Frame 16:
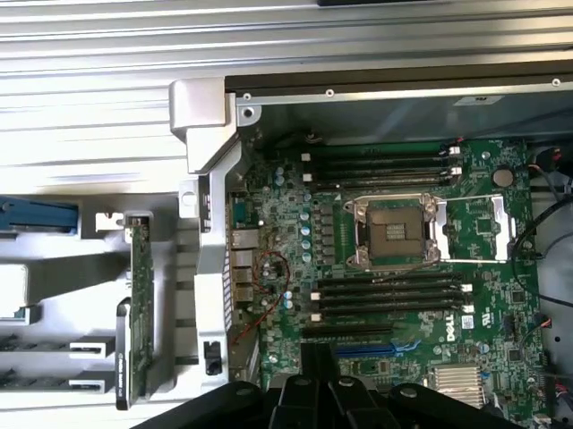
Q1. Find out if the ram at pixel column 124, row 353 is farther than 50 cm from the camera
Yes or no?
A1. no

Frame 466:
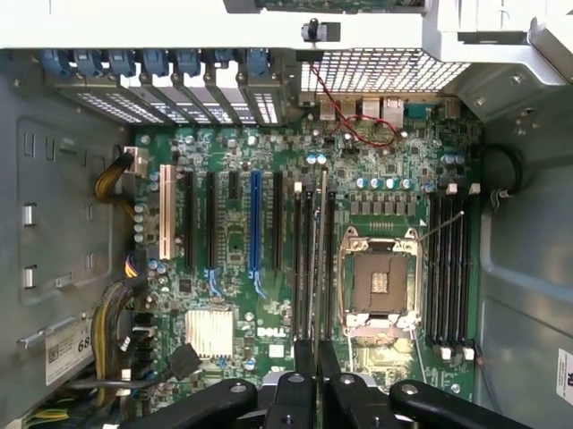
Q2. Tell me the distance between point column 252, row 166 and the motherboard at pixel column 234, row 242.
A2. roughly 7.3 cm

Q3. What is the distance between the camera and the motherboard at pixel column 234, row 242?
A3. roughly 33.3 cm

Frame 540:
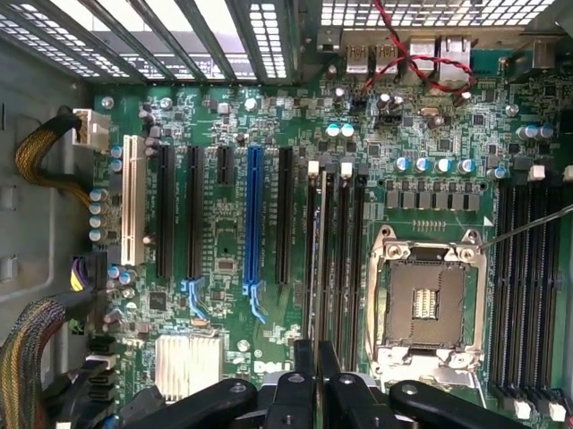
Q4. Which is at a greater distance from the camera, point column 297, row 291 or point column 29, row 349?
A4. point column 297, row 291

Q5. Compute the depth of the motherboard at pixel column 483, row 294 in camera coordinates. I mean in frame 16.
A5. roughly 35.6 cm

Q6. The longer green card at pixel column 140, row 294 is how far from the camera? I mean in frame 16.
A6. roughly 31.1 cm

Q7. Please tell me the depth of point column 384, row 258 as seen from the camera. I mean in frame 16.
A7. roughly 35.8 cm

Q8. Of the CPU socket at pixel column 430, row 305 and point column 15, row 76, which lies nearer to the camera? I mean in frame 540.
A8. point column 15, row 76

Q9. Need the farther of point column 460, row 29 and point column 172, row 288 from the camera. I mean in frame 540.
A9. point column 172, row 288

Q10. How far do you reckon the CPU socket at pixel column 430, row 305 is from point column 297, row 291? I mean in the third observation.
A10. roughly 8.9 cm

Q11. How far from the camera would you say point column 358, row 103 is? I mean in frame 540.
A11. roughly 21.8 cm

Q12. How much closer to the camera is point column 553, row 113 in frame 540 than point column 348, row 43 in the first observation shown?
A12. 15.8 cm

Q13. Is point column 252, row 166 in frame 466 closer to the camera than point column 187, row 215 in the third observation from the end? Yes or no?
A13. no

